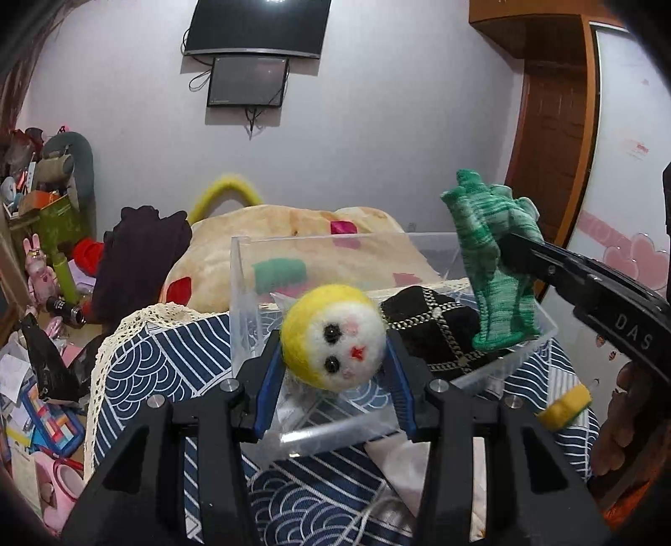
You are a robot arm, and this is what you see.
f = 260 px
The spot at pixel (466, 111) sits 1.451 meters from the camera.
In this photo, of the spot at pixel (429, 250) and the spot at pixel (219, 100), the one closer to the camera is the spot at pixel (429, 250).
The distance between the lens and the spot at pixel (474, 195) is 0.129 meters.
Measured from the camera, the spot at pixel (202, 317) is 0.222 meters away.
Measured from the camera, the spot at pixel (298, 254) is 0.223 meters away.
